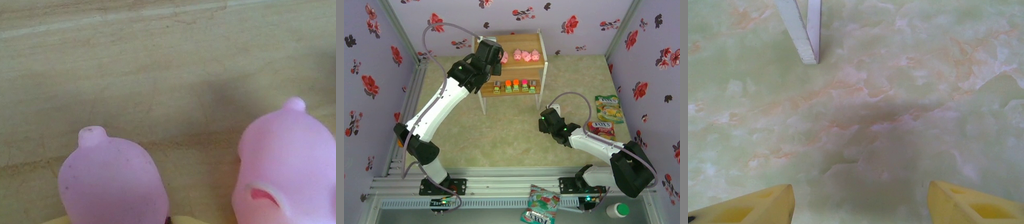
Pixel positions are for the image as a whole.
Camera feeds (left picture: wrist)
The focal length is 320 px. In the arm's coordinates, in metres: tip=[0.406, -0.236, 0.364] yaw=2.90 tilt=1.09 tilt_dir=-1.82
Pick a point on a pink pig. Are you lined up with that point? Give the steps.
Pink pig: pixel (110, 209)
Going straight down, the gripper lands at: (125, 211)
Gap right in the image ≈ -0.003 m
Gap up in the image ≈ -0.005 m
Image right, in the arm's axes = (cos(yaw), sin(yaw)) = (cos(2.90), sin(2.90)) = (-0.971, 0.239)
Image up, in the arm's axes = (-sin(yaw), cos(yaw)) = (-0.239, -0.971)
Move = gap right · image right + gap up · image up = -0.003 · (-0.971, 0.239) + (-0.005) · (-0.239, -0.971) = (0.004, 0.004) m
Target = tip + move = (0.406, -0.236) + (0.004, 0.004) = (0.410, -0.232) m
Length of the move = √(0.004² + 0.004²) = 0.006 m
Lined up (within 0.02 m)? 0.006 < 0.02, so yes
